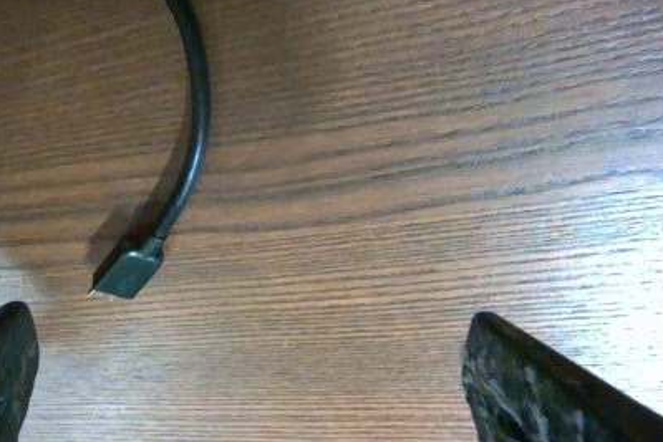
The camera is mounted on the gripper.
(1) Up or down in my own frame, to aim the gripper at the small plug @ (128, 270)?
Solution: down
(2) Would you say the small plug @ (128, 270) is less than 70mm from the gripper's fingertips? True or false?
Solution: false
